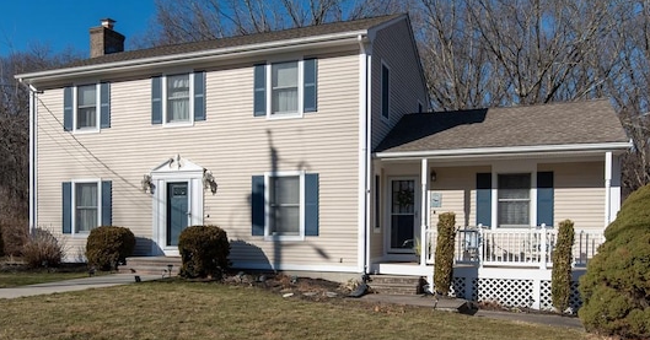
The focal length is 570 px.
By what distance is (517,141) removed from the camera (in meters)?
11.5

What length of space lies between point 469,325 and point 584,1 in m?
19.3

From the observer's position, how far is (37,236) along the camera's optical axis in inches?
600

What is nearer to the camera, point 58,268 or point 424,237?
point 424,237

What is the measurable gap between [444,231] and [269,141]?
440 cm

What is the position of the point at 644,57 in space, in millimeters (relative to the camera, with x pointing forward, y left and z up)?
(22834, -12711, 4506)

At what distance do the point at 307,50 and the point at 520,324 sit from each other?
702cm

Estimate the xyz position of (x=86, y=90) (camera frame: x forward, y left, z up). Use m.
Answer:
(14.92, 6.35, 2.13)

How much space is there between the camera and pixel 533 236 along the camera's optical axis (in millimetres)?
11772

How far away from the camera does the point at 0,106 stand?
28677mm

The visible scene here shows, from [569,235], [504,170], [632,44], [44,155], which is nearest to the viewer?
[569,235]

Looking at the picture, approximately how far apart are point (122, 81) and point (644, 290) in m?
12.2

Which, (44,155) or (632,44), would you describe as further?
(632,44)

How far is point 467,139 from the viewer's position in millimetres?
12169

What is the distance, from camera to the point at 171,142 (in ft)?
45.4

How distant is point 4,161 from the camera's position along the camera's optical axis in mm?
28519

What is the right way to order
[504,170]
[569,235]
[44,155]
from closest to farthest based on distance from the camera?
[569,235] → [504,170] → [44,155]

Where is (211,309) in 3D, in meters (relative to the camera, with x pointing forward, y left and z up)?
(8.43, 1.68, -2.08)

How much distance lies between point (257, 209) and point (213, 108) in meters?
2.66

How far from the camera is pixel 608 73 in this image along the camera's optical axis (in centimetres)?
2321

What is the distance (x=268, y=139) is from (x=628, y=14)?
17409mm

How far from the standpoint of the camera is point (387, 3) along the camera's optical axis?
2766cm

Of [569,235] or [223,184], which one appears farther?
[223,184]
